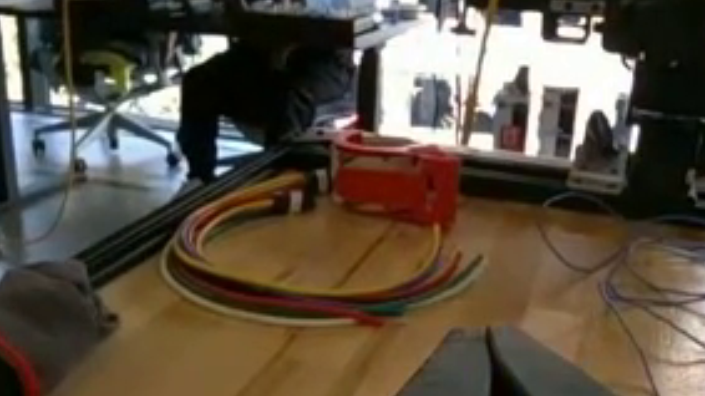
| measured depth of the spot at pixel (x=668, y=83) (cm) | 67.9 |
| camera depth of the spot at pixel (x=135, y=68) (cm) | 365.0 |
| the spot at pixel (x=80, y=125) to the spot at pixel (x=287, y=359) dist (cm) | 387.6 |
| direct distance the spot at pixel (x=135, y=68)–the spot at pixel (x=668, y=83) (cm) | 325.0 |
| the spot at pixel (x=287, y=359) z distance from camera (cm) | 46.4 |
